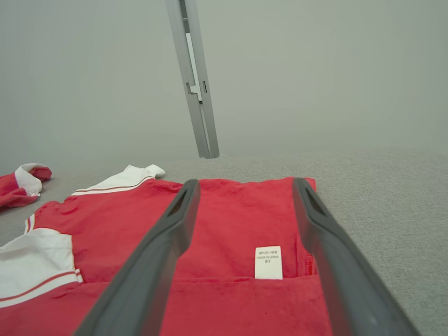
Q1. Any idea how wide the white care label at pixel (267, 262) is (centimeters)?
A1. Around 2.5 cm across.

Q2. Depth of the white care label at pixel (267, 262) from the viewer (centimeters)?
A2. It's 22.4 cm away.

